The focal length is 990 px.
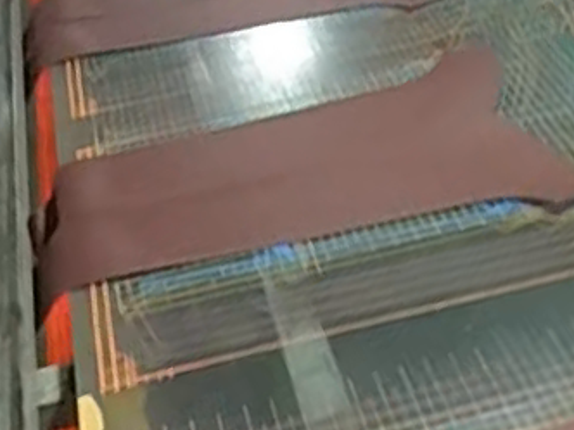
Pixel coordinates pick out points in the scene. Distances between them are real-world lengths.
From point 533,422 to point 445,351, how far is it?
0.278 ft

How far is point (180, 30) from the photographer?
3.883 ft

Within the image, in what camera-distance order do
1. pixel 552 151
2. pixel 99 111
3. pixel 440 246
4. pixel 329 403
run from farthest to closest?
1. pixel 99 111
2. pixel 552 151
3. pixel 440 246
4. pixel 329 403

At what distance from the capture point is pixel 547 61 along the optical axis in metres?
1.07

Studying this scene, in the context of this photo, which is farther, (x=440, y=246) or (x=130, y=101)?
(x=130, y=101)

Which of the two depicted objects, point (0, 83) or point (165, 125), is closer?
point (165, 125)

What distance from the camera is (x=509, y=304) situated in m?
0.78

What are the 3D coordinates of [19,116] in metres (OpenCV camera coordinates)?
(-0.302, -0.112, 1.120)

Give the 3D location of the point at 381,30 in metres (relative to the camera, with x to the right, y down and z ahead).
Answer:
(0.110, -0.216, 1.147)

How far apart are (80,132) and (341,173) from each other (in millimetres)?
301

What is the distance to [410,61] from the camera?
1.09 m

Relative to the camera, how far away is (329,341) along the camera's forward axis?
766 millimetres

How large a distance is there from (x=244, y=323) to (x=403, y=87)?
381mm

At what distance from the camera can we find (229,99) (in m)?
1.06

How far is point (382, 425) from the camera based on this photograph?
698mm

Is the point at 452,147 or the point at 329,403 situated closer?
the point at 329,403

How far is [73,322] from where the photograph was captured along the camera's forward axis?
0.81m

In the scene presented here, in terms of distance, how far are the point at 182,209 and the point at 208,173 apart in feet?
0.16

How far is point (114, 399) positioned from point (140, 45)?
54.1 centimetres

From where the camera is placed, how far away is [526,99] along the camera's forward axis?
1.00 metres

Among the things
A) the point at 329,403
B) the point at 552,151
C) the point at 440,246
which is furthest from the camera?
the point at 552,151

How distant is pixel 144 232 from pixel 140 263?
0.03 metres

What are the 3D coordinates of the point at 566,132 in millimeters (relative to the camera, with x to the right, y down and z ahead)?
(271, -80, 952)
